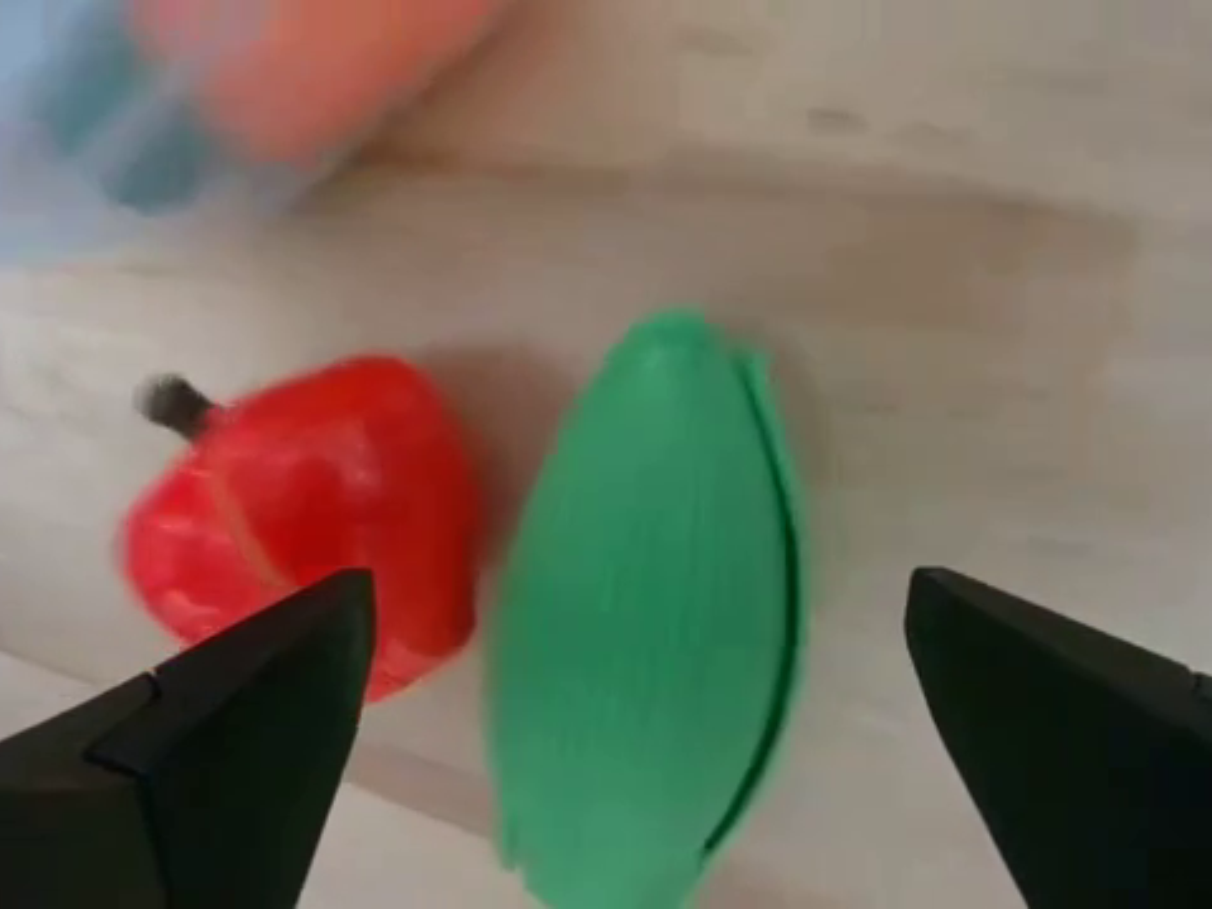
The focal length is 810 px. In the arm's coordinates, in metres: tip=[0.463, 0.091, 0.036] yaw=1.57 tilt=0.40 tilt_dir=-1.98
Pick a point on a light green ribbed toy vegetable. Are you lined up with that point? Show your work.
Light green ribbed toy vegetable: pixel (647, 622)
Spot straight below the gripper: (658, 593)
Gap right in the picture ≈ -0.002 m
Gap up in the picture ≈ -0.004 m
Picture right, in the arm's axes = (cos(yaw), sin(yaw)) = (cos(1.57), sin(1.57)) = (0.001, 1.000)
Picture up, in the arm's axes = (-sin(yaw), cos(yaw)) = (-1.000, 0.001)
Move = gap right · picture right + gap up · picture up = -0.002 · (0.001, 1.000) + (-0.004) · (-1.000, 0.001) = (0.004, -0.002) m
Goal = tip + move = (0.463, 0.091) + (0.004, -0.002) = (0.467, 0.089) m
Distance to move = √(0.004² + (-0.002)²) = 0.004 m
Lined up (within 0.02 m)? 0.004 < 0.02, so yes
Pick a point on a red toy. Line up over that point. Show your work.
Red toy: pixel (321, 481)
Spot straight below the gripper: (658, 593)
Gap right in the picture ≈ -0.055 m
Gap up in the picture ≈ 0.011 m
Picture right, in the arm's axes = (cos(yaw), sin(yaw)) = (cos(1.57), sin(1.57)) = (0.001, 1.000)
Picture up, in the arm's axes = (-sin(yaw), cos(yaw)) = (-1.000, 0.001)
Move = gap right · picture right + gap up · picture up = -0.055 · (0.001, 1.000) + 0.011 · (-1.000, 0.001) = (-0.011, -0.055) m
Goal = tip + move = (0.463, 0.091) + (-0.011, -0.055) = (0.452, 0.036) m
Distance to move = √((-0.011)² + (-0.055)²) = 0.056 m
Lined up to begin with (within 0.02 m)? 0.056 ≥ 0.02, so no
